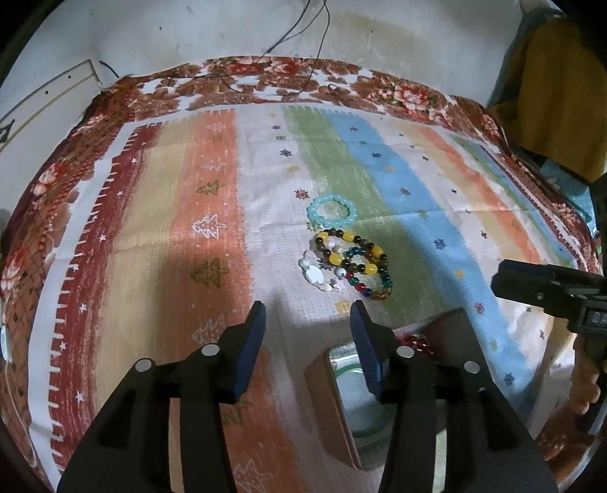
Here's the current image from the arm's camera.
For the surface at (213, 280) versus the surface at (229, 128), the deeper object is the surface at (229, 128).
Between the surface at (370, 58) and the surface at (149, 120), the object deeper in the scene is the surface at (370, 58).
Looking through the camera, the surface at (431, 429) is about four centimetres away.
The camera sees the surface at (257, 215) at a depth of twenty-nine centimetres.
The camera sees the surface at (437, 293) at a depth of twenty-six centimetres.
